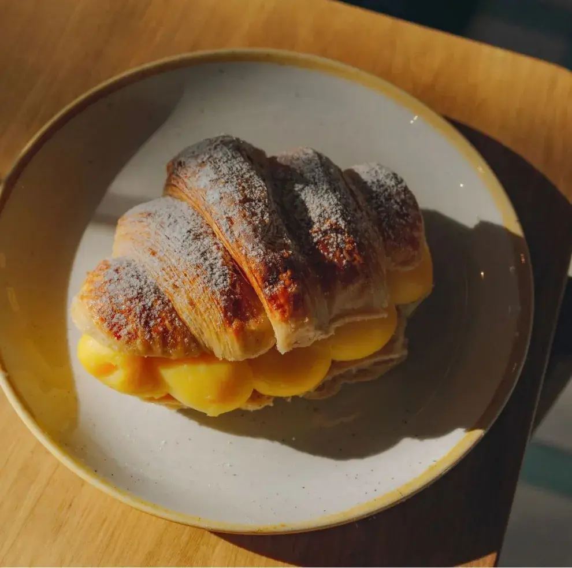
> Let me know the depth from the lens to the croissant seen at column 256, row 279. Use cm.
about 33.9 centimetres
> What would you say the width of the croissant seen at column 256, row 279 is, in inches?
about 5.5 inches
